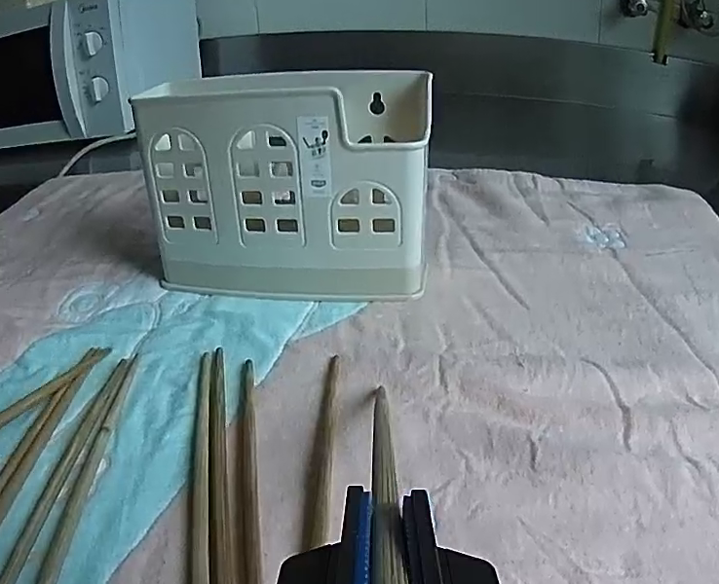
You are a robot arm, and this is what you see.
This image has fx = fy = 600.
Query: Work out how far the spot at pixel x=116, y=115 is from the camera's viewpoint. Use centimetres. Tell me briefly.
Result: The spot at pixel x=116, y=115 has a depth from the camera of 85.9 centimetres.
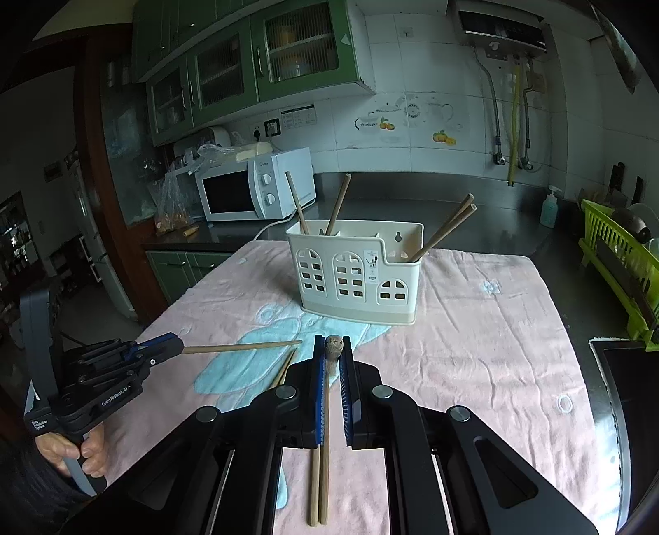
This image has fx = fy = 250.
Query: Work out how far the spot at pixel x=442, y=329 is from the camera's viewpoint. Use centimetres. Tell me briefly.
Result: The spot at pixel x=442, y=329 has a depth from the camera of 35.3 centimetres.
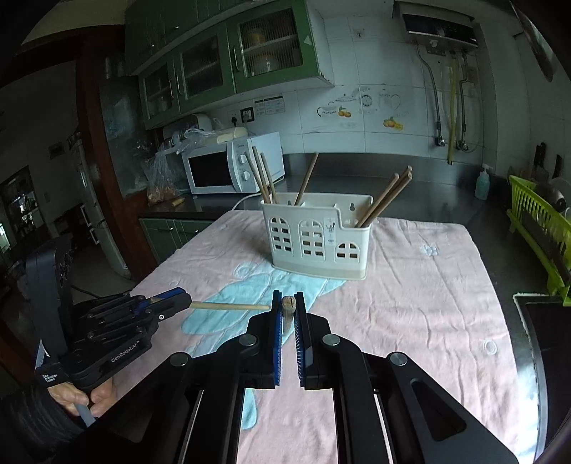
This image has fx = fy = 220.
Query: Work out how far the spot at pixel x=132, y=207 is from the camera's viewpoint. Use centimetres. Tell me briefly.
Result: The spot at pixel x=132, y=207 has a depth from the camera of 110.7 centimetres.
